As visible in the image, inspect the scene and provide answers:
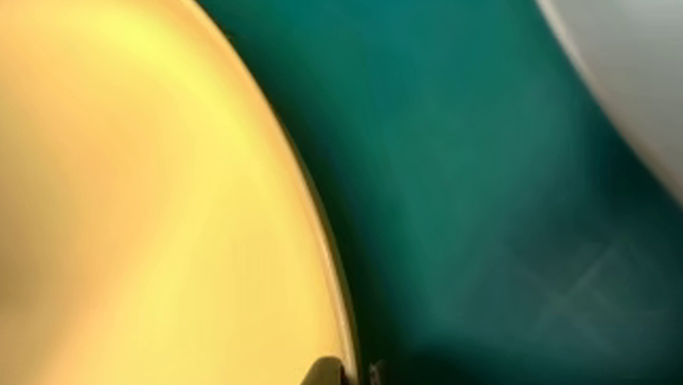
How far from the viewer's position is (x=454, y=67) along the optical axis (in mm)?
108

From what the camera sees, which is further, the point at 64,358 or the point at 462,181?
the point at 64,358

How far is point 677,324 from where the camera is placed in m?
0.092

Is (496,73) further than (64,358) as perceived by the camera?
No

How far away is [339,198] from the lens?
0.379ft

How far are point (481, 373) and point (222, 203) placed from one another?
0.051 m

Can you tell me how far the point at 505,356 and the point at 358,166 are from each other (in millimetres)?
37

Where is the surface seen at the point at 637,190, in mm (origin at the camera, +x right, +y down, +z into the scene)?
(41, 0, 95)

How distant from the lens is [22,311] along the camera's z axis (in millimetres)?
143

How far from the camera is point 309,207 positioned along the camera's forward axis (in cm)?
11.2

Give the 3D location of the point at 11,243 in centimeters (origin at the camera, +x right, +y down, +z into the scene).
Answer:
(-6.8, 1.0, 14.5)

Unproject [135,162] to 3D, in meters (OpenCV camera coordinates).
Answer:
(-0.038, -0.006, 0.130)

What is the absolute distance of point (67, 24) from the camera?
0.139 m

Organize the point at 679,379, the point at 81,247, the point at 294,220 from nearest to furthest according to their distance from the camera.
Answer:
the point at 679,379, the point at 294,220, the point at 81,247

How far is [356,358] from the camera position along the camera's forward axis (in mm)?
108

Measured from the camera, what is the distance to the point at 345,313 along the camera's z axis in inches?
4.28

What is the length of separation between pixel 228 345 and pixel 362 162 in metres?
0.038

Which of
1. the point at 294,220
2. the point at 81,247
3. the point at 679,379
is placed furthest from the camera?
the point at 81,247

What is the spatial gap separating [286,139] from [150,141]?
0.096 ft

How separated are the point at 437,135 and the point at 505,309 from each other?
0.093ft

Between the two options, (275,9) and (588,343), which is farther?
(275,9)

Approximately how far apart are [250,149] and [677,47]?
0.222ft

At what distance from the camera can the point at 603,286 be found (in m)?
0.096
